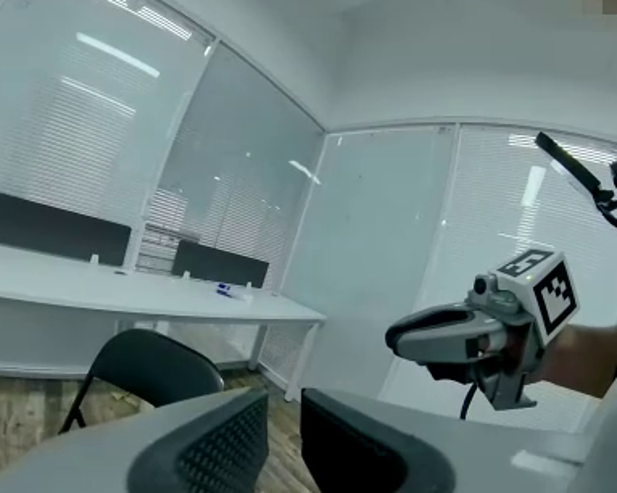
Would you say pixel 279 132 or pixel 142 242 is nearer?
pixel 142 242

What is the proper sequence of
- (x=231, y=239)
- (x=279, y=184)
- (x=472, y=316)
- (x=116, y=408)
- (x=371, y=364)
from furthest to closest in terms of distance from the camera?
(x=279, y=184), (x=231, y=239), (x=371, y=364), (x=116, y=408), (x=472, y=316)

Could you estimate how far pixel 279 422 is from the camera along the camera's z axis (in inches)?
54.11

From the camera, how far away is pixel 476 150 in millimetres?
1429

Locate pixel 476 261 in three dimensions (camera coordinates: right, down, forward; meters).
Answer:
(0.988, 0.072, 1.304)

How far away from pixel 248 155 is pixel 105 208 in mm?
1016

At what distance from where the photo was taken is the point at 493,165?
134.7 cm

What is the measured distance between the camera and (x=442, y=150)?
1567 mm

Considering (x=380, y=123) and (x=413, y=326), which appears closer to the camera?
(x=413, y=326)

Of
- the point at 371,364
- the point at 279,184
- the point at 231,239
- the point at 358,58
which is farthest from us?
the point at 358,58

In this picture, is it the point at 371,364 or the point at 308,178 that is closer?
the point at 371,364

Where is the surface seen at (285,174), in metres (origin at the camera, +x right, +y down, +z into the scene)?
(-0.180, -0.595, 1.976)

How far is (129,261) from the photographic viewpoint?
1.169 meters

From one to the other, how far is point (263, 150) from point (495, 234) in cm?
164.5

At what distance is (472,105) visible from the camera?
4.868 ft

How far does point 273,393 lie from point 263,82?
2.420 metres

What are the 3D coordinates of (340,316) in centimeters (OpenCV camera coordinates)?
(23.9, 50.5, 171.4)

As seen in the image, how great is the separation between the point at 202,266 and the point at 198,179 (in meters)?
0.572

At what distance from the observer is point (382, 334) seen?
1512mm

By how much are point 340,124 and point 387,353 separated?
1924mm

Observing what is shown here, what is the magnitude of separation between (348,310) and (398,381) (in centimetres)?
58.4

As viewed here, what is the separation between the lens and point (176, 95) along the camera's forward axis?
1233mm

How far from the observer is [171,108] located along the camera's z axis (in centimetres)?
123.0
